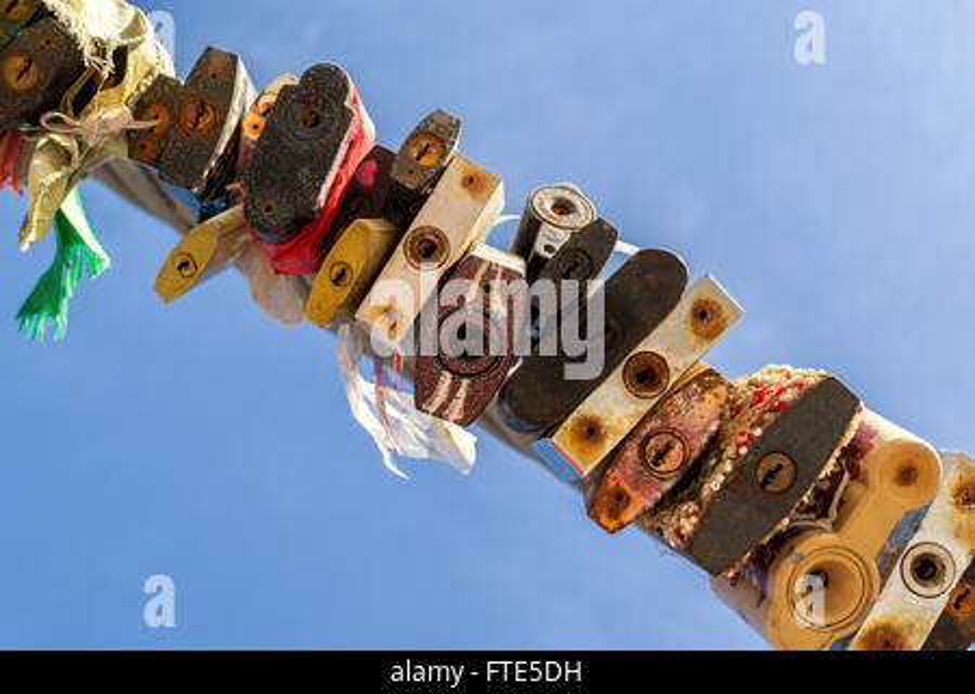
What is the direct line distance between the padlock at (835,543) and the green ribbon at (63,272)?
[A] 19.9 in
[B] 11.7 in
[B]

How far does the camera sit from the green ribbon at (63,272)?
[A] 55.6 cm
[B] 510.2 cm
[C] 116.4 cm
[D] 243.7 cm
[A]

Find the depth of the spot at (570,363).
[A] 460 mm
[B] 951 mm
[A]

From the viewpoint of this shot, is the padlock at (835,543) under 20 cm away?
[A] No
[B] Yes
[A]

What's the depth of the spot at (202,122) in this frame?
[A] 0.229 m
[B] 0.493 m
[B]

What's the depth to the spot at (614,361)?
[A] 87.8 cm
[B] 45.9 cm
[B]

